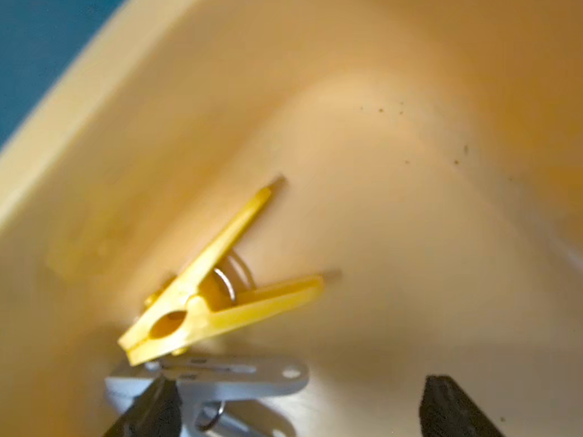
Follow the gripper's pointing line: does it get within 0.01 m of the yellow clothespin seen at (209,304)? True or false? False.
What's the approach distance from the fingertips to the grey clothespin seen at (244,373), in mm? 15
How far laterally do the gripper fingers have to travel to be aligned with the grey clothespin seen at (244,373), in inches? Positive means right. -0.6
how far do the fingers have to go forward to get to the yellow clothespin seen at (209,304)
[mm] 19
